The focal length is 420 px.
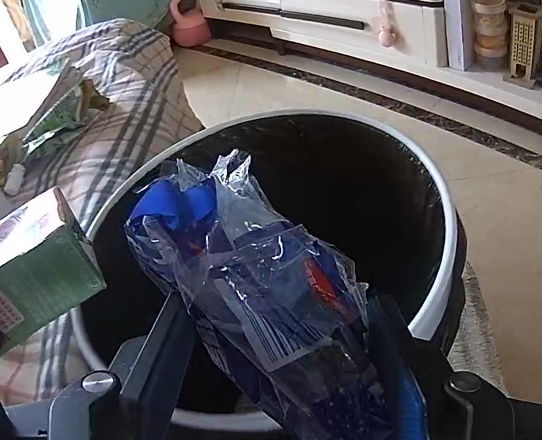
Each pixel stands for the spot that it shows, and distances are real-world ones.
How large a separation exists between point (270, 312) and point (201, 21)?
5.958 ft

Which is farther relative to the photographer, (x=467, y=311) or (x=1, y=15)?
(x=1, y=15)

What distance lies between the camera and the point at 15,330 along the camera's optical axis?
0.14 m

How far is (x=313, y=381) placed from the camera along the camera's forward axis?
9.8 centimetres

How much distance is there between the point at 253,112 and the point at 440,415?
4.110 ft

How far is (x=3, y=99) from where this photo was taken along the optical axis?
495 mm

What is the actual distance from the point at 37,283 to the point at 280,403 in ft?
0.33

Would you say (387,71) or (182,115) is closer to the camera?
(182,115)

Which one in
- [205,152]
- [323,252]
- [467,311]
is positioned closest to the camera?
[323,252]

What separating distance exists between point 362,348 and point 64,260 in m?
0.11

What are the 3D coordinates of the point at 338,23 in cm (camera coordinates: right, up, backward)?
(20.1, 58.5, -113.6)

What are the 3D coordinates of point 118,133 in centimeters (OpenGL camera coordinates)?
(-13.9, 7.7, -35.6)

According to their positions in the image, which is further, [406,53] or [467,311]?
[406,53]

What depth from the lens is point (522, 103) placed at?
0.84 meters

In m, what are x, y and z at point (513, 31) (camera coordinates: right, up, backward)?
(0.579, 0.442, -0.798)

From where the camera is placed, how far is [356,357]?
0.328 ft

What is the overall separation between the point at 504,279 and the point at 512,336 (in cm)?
11.9

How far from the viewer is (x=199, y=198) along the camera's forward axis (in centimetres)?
11.0

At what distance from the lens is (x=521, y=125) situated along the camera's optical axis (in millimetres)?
893

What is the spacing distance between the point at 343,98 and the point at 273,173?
0.97 m

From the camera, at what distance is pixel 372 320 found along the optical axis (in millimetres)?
102

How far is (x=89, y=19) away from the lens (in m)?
1.44

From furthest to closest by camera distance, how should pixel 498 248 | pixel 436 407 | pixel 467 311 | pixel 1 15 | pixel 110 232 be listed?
pixel 1 15, pixel 498 248, pixel 467 311, pixel 110 232, pixel 436 407
